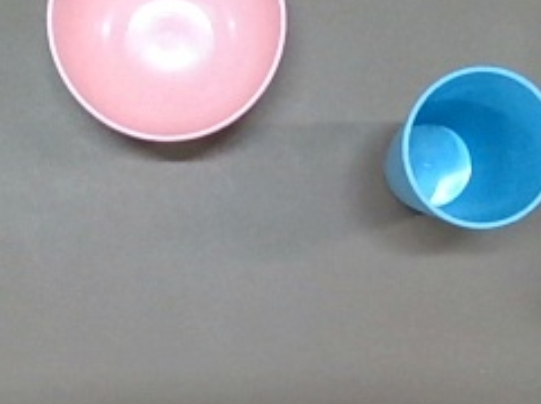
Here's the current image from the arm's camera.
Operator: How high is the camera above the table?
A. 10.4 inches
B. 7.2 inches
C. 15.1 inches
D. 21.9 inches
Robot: D.
